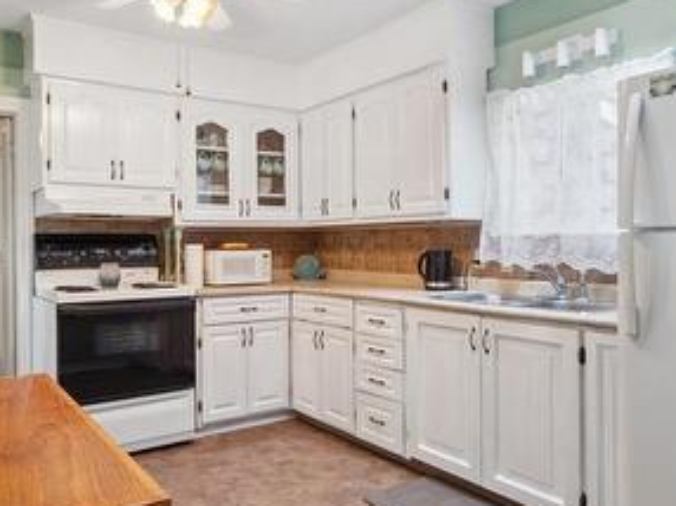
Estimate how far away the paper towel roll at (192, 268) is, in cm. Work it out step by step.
Endpoints: (194, 242), (193, 288)
True size ≈ 30.7 cm
Size in pixels = sqrt((194 - 193)^2 + (288 - 242)^2) = 46 px
Focal length ≈ 560 px
Distance = focal length * true size / size in pixels = 560 * 30.7 / 46 = 373.7 cm
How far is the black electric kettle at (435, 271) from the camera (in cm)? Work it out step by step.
Endpoints: (435, 248), (435, 290)
True size ≈ 24.6 cm
Size in pixels = 290 - 248 = 42 px
Distance = focal length * true size / size in pixels = 560 * 24.6 / 42 = 328.0 cm
